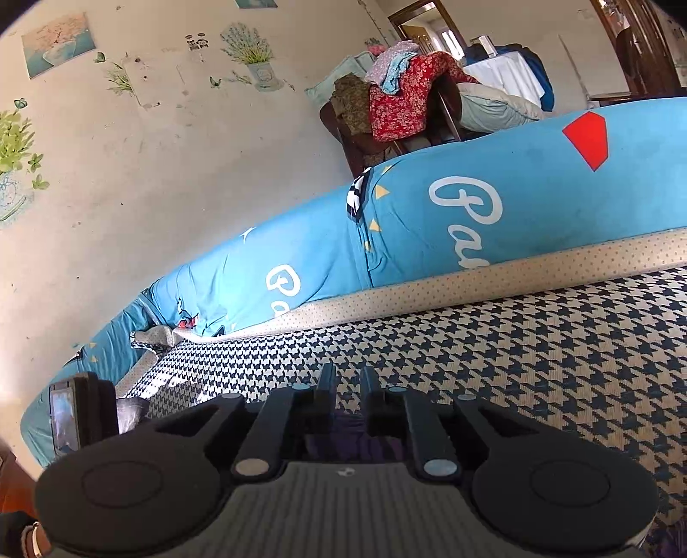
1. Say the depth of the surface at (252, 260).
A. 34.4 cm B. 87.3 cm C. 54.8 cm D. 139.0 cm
C
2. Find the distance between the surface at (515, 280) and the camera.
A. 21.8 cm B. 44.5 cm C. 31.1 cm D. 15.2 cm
C
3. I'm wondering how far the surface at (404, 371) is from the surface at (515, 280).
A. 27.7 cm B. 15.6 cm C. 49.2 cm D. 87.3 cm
B
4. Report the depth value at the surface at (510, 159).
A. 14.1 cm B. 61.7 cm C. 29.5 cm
C
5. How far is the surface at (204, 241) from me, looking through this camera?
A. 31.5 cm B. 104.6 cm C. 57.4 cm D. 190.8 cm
B
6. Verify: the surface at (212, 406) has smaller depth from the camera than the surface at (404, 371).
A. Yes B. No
A
